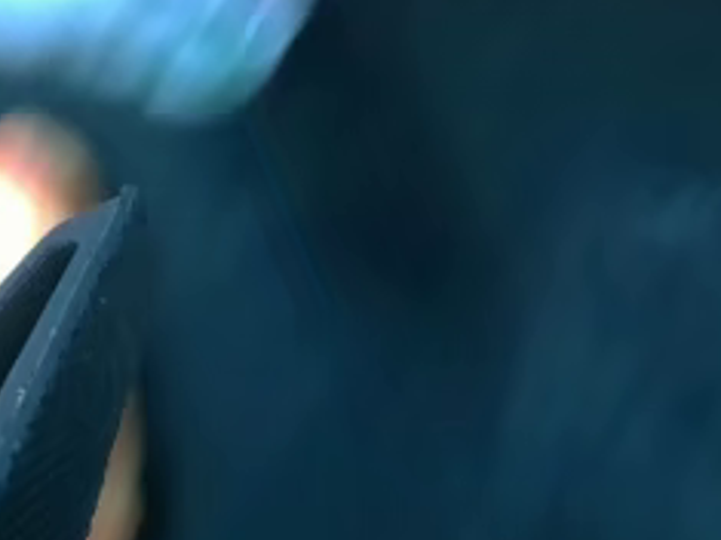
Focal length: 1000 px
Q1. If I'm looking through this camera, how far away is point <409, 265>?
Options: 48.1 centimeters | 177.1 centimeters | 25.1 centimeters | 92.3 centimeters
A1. 25.1 centimeters

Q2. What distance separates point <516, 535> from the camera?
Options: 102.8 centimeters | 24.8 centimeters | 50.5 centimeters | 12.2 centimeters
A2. 24.8 centimeters

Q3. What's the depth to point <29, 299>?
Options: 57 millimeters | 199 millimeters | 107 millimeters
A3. 107 millimeters

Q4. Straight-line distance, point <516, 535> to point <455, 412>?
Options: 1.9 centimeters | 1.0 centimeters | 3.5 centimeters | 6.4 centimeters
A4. 3.5 centimeters

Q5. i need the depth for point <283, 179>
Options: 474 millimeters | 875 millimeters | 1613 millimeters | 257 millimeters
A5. 257 millimeters

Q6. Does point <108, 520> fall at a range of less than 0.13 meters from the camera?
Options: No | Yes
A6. No

